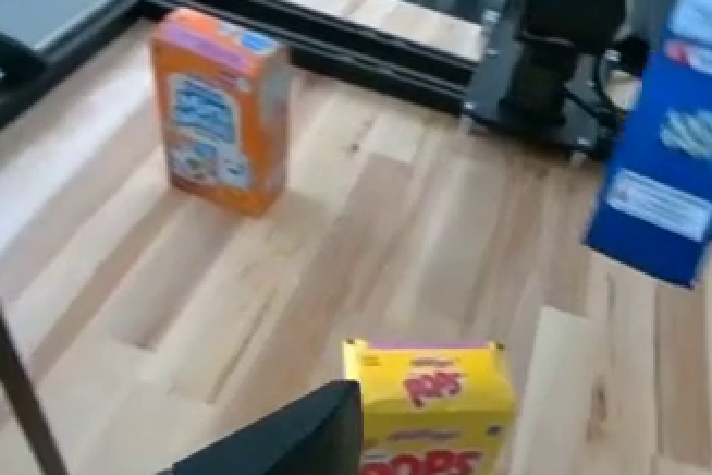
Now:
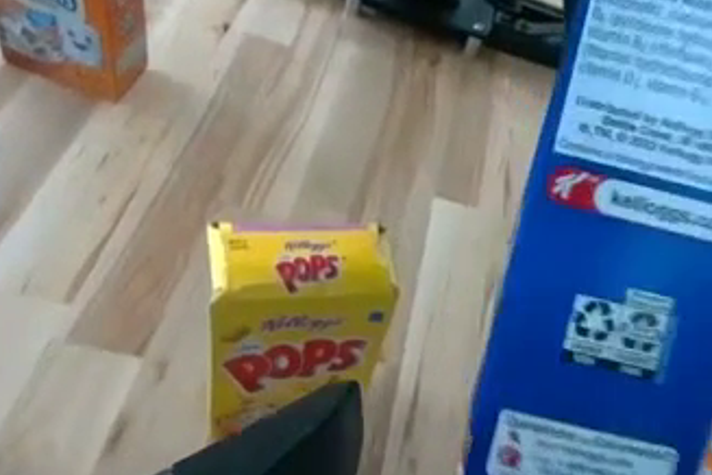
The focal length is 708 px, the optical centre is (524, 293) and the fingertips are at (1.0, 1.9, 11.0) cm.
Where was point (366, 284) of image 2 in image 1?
[486, 400]
